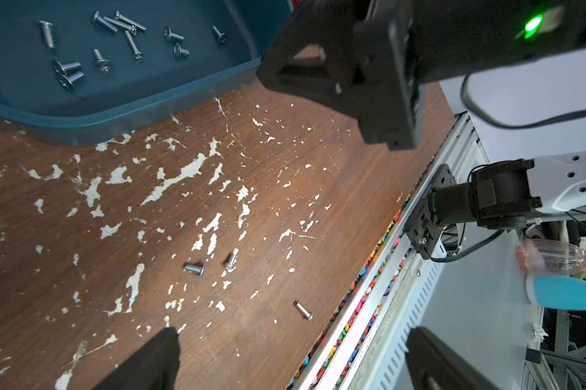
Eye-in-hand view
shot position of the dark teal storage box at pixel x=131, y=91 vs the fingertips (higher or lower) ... Higher
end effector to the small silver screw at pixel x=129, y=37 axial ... 0.181 metres
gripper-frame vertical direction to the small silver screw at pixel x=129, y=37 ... Up
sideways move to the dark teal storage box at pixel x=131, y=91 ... Left: 0.135 metres
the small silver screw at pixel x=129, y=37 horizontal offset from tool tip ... Left: 0.139 metres
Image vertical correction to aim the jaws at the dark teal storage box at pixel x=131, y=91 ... Up
